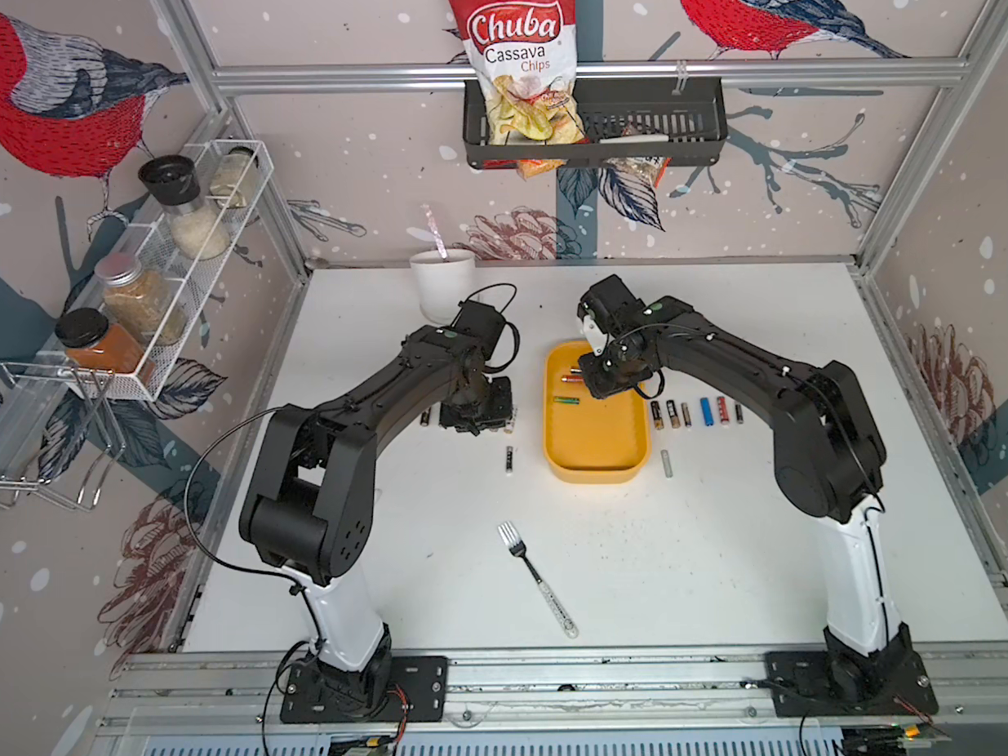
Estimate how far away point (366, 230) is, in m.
1.228
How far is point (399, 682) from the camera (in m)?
0.744
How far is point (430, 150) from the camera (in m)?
1.098
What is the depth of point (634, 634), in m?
0.788
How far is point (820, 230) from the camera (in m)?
1.238
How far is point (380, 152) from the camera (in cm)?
109.9
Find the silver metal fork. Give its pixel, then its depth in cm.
(512, 541), 87.0 cm
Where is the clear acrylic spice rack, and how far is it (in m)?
(193, 210), 0.771 m
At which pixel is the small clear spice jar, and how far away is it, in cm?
(236, 168), 88.4 cm
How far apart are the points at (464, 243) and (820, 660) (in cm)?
93.3
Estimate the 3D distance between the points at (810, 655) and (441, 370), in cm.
60.5
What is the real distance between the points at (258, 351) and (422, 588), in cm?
58.8
